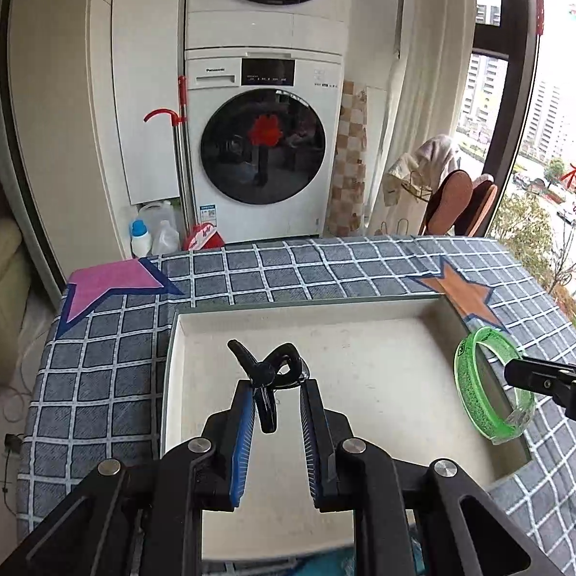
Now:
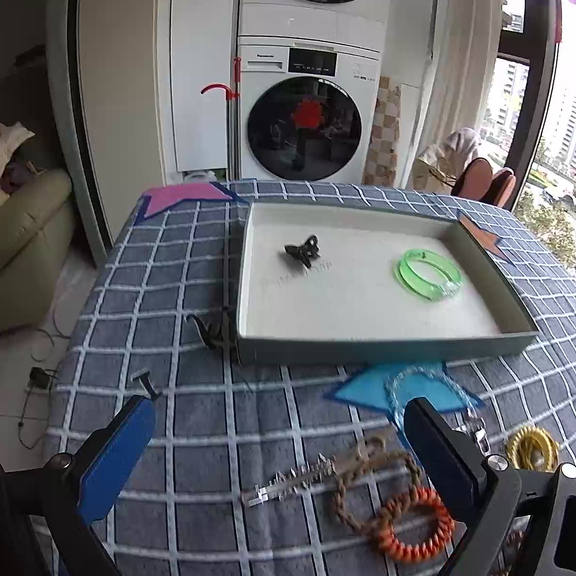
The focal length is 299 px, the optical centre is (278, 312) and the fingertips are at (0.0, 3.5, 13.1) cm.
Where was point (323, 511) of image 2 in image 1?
out of view
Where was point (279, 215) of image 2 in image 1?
[212, 323]
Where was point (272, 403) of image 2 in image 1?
out of view
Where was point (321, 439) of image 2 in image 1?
out of view
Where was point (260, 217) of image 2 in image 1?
[190, 328]
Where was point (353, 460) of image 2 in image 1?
out of view
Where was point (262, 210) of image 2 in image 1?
[191, 321]
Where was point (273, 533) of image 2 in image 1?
out of view
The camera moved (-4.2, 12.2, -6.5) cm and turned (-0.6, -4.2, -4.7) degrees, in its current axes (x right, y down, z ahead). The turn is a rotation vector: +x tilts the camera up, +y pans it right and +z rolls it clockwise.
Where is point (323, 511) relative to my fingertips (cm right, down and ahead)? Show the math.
Same point in image 1: out of view, so can't triangulate
Estimated depth: about 14.9 cm
Right of the camera: about 2.7 cm
Down from the camera: about 12.0 cm
Offset = (right, down, depth) - fingertips = (2.7, 12.0, 14.9) - (0.0, 3.5, 13.1) = (2.7, 8.5, 1.8) cm
Between the fingers? no
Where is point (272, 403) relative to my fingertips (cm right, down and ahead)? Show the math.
Same point in image 1: out of view, so can't triangulate
Estimated depth: about 19.9 cm
Right of the camera: about -0.4 cm
Down from the camera: about 6.3 cm
Offset = (right, down, depth) - fingertips = (-0.4, 6.3, 19.9) - (0.0, 3.5, 13.1) = (-0.4, 2.8, 6.8) cm
Between the fingers? no
